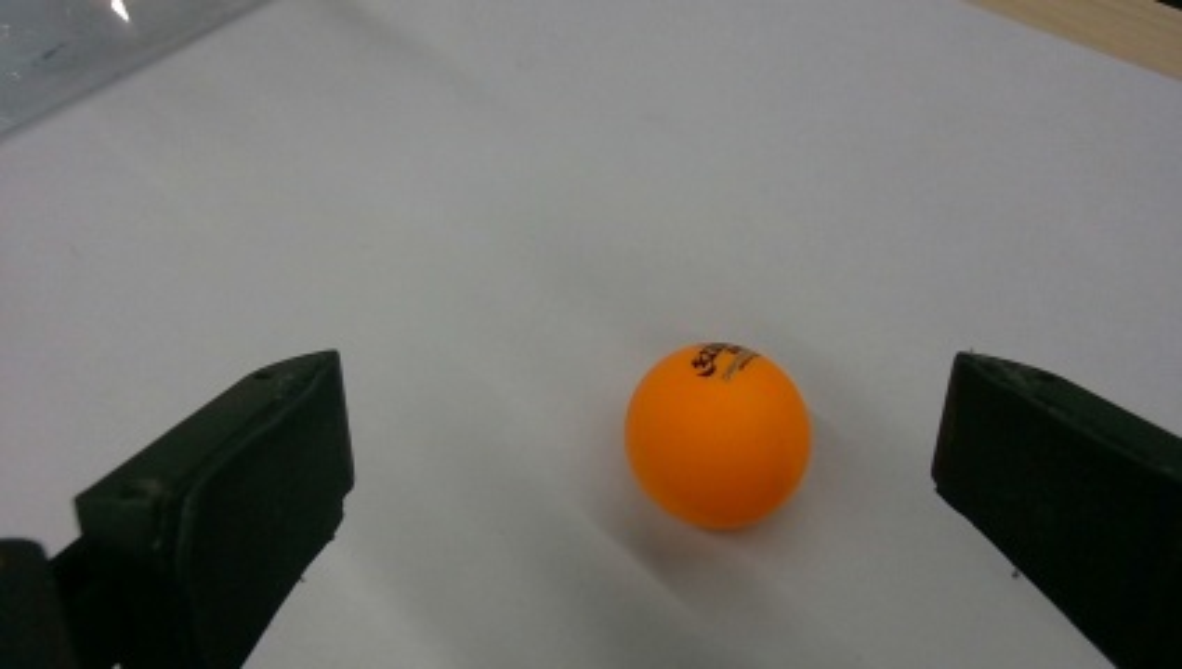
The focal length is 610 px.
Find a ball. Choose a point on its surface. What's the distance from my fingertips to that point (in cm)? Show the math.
Where the fingertips would meet: pixel (637, 368), depth ≈ 11.2 cm
Ball: pixel (717, 433), depth ≈ 11.8 cm
Forward = object depth - fingertip depth = 11.8 - 11.2 = 0.6 cm
Right of the fingertips ≈ 1.6 cm
Down from the fingertips ≈ 1.3 cm
Total distance = √(forward² + right² + down²) = √(0.6² + 1.6² + 1.3²) = 2.1 cm
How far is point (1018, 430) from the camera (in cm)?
7.4
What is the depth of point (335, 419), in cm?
7.8
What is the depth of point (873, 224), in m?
0.187
